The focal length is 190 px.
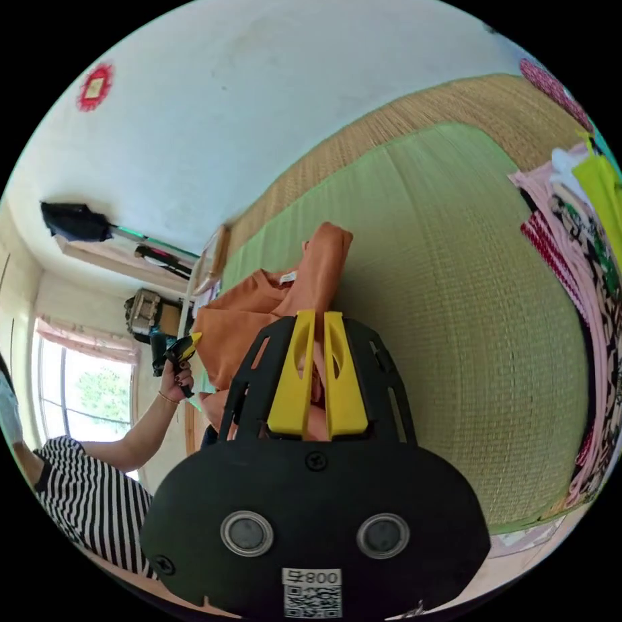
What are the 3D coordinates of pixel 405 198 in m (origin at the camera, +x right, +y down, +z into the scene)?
(0.162, -0.196, 0.269)

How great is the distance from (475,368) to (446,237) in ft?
0.585

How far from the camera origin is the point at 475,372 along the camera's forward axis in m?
0.159

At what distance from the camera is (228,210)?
2.857ft

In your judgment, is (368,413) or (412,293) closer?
(368,413)

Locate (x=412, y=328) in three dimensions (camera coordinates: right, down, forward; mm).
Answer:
(135, 23, 228)

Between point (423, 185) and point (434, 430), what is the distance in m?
0.375

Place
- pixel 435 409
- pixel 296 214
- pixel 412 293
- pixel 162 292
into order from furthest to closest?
1. pixel 162 292
2. pixel 296 214
3. pixel 412 293
4. pixel 435 409

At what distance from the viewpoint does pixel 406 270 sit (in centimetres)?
25.0

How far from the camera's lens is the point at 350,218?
35.6 centimetres

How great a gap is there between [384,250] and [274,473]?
1.020 feet

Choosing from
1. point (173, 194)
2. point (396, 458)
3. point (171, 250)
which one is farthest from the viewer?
point (171, 250)

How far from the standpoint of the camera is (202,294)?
102.9 cm

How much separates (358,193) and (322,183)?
0.531ft

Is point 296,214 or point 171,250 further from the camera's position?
point 171,250

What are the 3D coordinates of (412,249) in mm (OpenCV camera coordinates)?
(150, -93, 249)

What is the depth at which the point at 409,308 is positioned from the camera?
0.237 meters

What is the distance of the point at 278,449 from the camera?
46 mm

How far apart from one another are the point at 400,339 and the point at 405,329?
1.6cm

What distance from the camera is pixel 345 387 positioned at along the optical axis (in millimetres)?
72

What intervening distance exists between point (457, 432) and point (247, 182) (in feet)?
3.367

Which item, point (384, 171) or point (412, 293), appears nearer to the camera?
point (412, 293)

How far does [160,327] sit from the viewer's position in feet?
6.501
